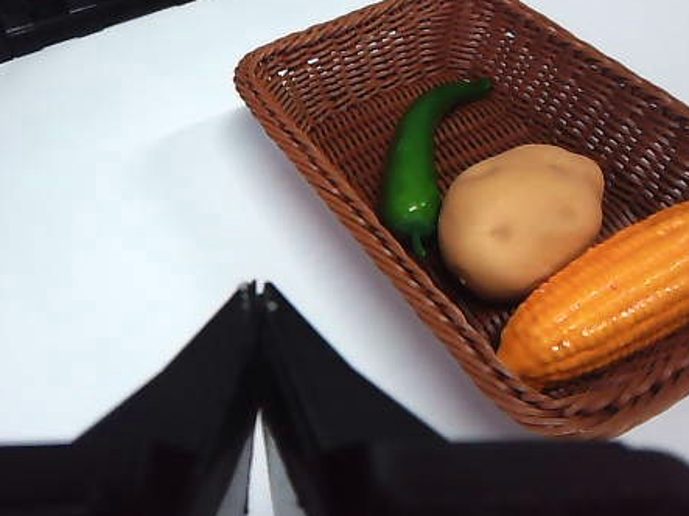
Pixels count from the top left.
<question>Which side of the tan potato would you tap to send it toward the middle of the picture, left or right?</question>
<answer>right</answer>
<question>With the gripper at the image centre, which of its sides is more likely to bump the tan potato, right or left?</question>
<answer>right</answer>
